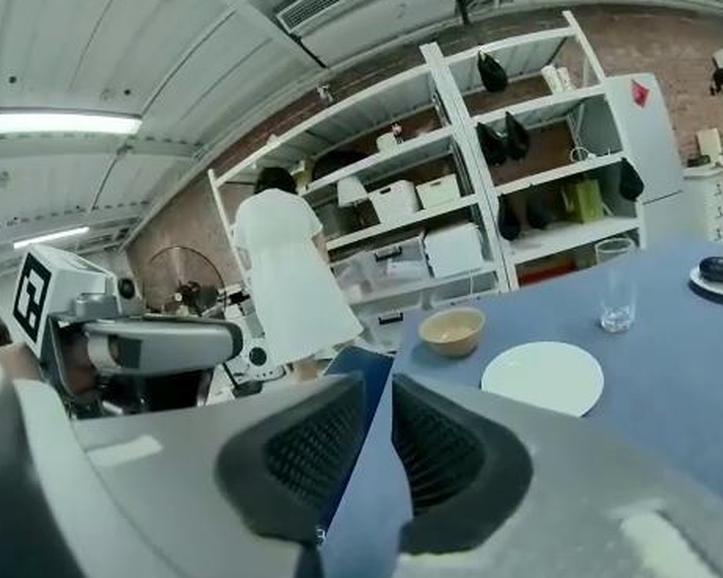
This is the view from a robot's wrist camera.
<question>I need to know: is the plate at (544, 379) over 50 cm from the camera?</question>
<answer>no</answer>
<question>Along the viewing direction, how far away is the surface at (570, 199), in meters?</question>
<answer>approximately 1.233 m</answer>
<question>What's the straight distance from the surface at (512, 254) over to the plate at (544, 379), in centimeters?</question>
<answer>approximately 120.8 cm</answer>
